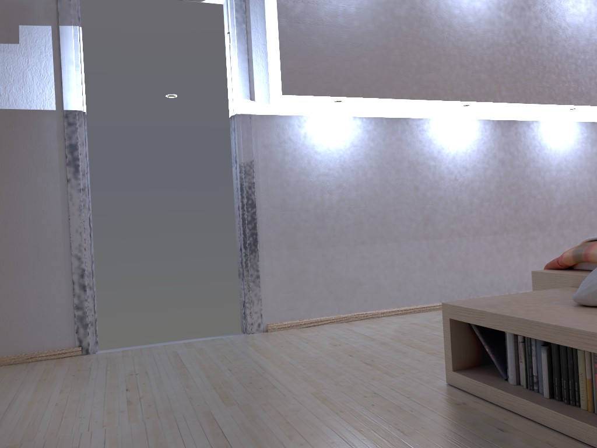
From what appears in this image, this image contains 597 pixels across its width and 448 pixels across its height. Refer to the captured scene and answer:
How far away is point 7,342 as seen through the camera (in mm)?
2637

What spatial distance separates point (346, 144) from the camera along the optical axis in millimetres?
3316

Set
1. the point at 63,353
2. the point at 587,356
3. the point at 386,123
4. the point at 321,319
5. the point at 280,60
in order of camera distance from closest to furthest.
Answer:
the point at 587,356, the point at 63,353, the point at 280,60, the point at 321,319, the point at 386,123

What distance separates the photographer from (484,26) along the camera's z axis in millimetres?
3437

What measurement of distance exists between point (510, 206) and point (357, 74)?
155 centimetres

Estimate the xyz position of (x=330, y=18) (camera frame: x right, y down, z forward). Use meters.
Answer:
(0.19, -1.21, 3.06)

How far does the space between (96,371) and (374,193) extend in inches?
76.6

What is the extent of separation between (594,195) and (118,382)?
3.70 m

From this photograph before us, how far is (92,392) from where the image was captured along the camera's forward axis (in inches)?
82.0

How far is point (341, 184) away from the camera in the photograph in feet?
10.8

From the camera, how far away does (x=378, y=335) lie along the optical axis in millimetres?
2832

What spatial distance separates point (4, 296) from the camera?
2.64 m

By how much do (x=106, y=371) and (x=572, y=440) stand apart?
6.29ft

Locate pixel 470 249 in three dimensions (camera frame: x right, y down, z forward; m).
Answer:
(1.20, 0.18, 3.62)

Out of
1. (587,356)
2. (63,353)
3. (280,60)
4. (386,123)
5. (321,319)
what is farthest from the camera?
(386,123)

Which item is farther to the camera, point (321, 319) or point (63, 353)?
point (321, 319)

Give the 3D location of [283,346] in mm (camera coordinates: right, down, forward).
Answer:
(-81, 640, 2695)

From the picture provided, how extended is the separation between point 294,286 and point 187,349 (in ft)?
2.50

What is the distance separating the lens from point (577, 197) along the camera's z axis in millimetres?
3974

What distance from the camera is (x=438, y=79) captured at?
330cm

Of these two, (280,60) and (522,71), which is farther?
(522,71)

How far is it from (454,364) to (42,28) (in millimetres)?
2606

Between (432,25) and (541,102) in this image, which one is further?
(541,102)
